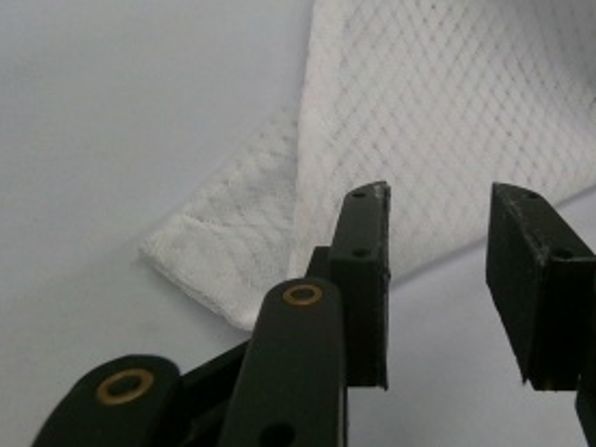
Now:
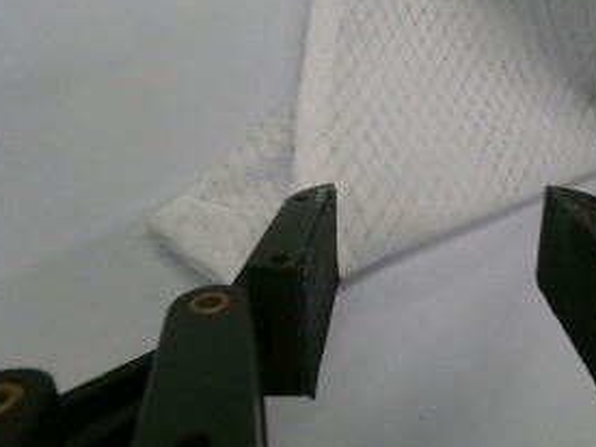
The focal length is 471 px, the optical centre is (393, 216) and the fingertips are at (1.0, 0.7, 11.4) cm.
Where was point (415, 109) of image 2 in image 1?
[426, 113]
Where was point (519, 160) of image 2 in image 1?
[537, 168]
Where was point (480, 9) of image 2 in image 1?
[495, 4]
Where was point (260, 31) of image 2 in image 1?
[259, 31]
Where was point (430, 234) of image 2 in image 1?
[444, 251]
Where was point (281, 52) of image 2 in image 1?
[282, 54]
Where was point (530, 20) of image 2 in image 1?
[548, 16]
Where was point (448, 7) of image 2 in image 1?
[460, 2]
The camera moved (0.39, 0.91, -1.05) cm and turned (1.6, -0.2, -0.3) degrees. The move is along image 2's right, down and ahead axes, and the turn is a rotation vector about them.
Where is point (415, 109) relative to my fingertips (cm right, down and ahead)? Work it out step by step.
In image 1: (426, 113)
Lens distortion: small
Corrected for the turn = (426, 113) rotated by (-1.6, 0.2, 0.3) degrees = (428, 127)
Disparity in y = 127 - 109 = 18 px
Pixels from centre = 127 - 216 = -89 px
Depth = (focal length · move down - pixels from centre · move ahead) / disparity = (471 · 0.91 - (-89) · (-1.05)) / 18 = (428.61 - 93.45) / 18 = 335.16 / 18 = 18.6 cm
Right of the camera = (x - centre x) · depth / focal length = (415 - 393) · 18.6 / 471 = 0.9 cm
Down from the camera = (y - centre y) · depth / focal length = (109 - 216) · 18.6 / 471 = -4.2 cm
From the fingertips = (right, down, depth) - fingertips = (0.9, -4.2, 18.6) - (1.0, 0.7, 11.4) = (-0.1, -4.9, 7.2) cm
If I closed now, would that point be between the fingertips? no
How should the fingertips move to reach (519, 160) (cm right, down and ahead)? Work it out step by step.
In image 1: (537, 168)
Lens distortion: small
Corrected for the turn = (537, 168) rotated by (-1.6, 0.2, 0.3) degrees = (539, 182)
Disparity in y = 182 - 160 = 22 px
Pixels from centre = 182 - 216 = -34 px
Depth = (focal length · move down - pixels from centre · move ahead) / disparity = (471 · 0.91 - (-34) · (-1.05)) / 22 = (428.61 - 35.7) / 22 = 392.91 / 22 = 17.9 cm
Right of the camera = (x - centre x) · depth / focal length = (519 - 393) · 17.9 / 471 = 4.8 cm
Down from the camera = (y - centre y) · depth / focal length = (160 - 216) · 17.9 / 471 = -2.1 cm
From the fingertips = (right, down, depth) - fingertips = (4.8, -2.1, 17.9) - (1.0, 0.7, 11.4) = (3.8, -2.8, 6.5) cm
If I closed now, would that point be between the fingertips? no
